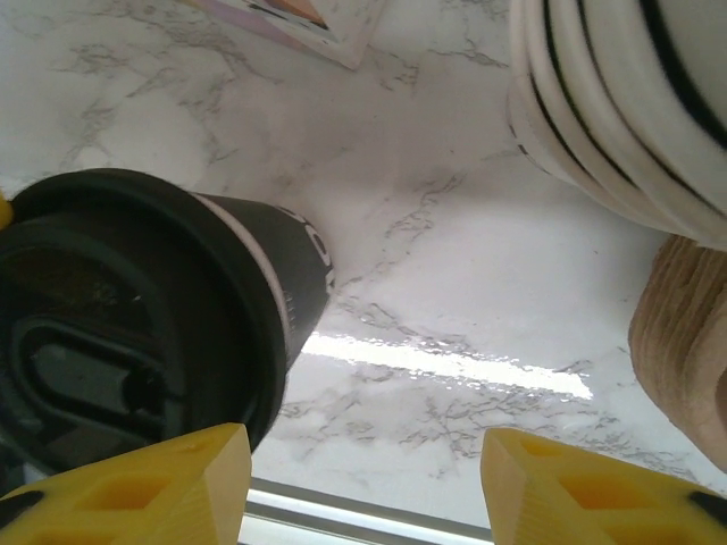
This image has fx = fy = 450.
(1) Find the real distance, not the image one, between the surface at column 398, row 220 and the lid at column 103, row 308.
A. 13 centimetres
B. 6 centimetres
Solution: A. 13 centimetres
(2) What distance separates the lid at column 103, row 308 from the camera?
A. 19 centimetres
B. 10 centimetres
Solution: B. 10 centimetres
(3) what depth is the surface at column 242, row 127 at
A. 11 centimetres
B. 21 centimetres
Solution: B. 21 centimetres
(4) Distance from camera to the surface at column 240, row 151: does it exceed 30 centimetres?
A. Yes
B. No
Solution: B. No
